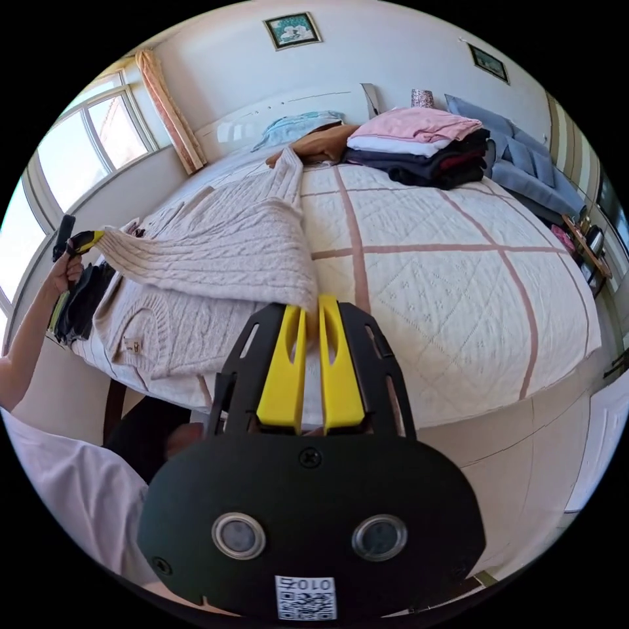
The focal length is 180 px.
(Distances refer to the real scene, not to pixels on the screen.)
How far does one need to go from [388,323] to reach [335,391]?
11.9cm

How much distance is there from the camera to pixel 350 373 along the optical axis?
0.247 ft

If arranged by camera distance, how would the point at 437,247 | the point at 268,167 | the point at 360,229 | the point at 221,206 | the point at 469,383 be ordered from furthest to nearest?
the point at 268,167
the point at 221,206
the point at 360,229
the point at 437,247
the point at 469,383

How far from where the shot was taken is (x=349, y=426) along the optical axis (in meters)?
0.061

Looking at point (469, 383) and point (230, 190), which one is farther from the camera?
point (230, 190)

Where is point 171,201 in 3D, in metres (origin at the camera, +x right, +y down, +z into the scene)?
(-1.043, -0.868, 0.913)

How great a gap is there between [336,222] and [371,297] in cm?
14.9

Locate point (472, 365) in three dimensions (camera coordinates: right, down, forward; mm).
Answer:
(152, 42, 137)

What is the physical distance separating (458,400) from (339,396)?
16.1 centimetres

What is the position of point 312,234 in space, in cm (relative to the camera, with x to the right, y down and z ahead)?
(-0.4, -12.8, 25.3)

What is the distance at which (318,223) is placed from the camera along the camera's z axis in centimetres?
26.5

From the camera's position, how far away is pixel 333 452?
47 mm

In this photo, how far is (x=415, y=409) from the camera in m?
0.148

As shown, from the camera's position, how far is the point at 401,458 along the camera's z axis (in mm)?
44

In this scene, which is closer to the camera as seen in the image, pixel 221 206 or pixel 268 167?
pixel 221 206

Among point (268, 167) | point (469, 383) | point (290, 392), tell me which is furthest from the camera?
point (268, 167)

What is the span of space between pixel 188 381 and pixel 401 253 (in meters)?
0.327

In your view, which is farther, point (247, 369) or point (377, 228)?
point (377, 228)

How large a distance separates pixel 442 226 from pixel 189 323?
0.387 meters

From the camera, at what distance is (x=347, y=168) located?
40.4cm

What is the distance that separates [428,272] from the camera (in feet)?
0.584

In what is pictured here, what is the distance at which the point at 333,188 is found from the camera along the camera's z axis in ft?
1.114

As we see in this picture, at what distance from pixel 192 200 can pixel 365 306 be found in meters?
0.750
